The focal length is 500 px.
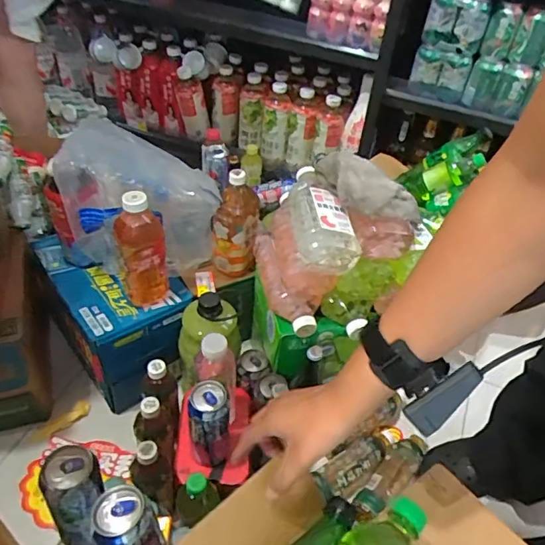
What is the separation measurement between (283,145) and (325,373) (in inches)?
28.95

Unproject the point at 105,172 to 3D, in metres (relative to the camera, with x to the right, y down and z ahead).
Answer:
(-0.270, -0.161, 0.813)

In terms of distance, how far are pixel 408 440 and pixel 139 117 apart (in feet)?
3.995

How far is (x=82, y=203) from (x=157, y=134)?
0.752 meters

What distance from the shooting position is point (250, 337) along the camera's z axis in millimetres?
1161

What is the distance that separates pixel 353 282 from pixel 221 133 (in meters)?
0.851

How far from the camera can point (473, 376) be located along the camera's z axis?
39.8 centimetres

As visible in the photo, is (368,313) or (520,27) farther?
(520,27)

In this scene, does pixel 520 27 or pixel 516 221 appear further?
pixel 520 27

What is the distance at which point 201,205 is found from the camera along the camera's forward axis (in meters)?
0.874

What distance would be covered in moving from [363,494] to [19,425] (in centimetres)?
65.8

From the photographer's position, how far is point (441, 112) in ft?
4.054

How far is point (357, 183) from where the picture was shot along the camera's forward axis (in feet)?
2.642

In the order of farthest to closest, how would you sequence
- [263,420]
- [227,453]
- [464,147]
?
[464,147]
[227,453]
[263,420]

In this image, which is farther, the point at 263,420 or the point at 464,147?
the point at 464,147

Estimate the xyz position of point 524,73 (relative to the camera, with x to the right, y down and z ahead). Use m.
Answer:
(0.552, -0.436, 1.103)

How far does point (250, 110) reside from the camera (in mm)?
1466

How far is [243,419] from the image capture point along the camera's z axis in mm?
921

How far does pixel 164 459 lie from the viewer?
0.799m

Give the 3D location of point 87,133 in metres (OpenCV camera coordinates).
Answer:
(-0.311, -0.234, 0.848)

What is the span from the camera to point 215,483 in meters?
0.833

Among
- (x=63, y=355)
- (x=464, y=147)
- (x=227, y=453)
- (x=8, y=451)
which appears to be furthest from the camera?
(x=63, y=355)

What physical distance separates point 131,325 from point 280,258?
291mm
